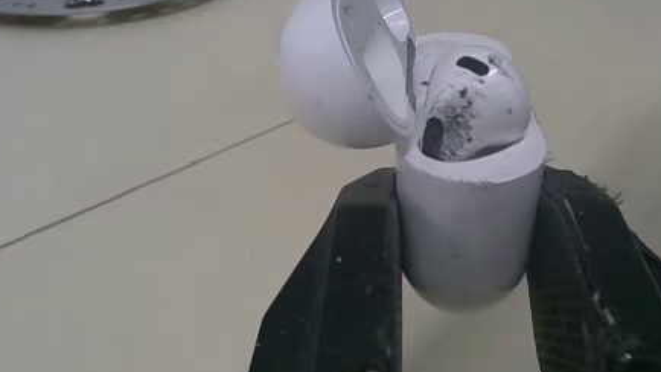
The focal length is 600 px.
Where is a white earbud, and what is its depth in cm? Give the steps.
Location: (477, 115)
Endpoints: (424, 103), (530, 103)
Size in the image = 530 − 424 = 106 px
Real size ≈ 1.4 cm
Distance = focal length × real size / size in the image = 600 × 1.4 / 106 = 7.9 cm
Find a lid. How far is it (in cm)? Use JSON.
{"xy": [372, 23], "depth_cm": 8.2}
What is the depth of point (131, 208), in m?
0.213
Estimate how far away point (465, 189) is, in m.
0.071
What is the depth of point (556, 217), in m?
0.074
